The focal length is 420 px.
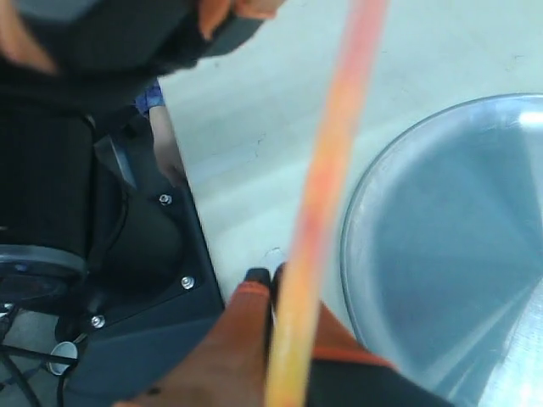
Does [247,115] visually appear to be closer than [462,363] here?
No

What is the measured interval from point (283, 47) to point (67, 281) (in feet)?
1.003

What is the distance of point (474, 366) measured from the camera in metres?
0.258

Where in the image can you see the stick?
(327, 177)

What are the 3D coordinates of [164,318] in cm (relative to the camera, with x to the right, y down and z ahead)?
(-7.5, 9.4, 29.8)

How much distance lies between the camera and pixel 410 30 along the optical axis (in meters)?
0.390

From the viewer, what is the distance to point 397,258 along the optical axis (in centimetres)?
29.4

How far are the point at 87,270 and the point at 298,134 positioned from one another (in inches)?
8.49

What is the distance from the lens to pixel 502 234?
28.9cm

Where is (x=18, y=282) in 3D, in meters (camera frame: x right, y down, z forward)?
(-0.111, 0.043, 0.186)

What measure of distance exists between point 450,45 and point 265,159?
193 mm

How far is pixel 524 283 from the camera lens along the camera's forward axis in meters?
0.273

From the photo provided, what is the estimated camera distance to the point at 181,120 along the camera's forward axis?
40.2cm

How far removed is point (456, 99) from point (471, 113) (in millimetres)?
32

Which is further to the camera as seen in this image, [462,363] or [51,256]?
[462,363]

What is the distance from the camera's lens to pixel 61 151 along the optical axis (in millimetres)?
208

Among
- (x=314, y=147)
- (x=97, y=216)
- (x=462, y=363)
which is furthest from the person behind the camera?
(x=314, y=147)

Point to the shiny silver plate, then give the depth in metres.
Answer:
(449, 254), 0.290 metres

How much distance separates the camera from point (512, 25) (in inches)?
14.43
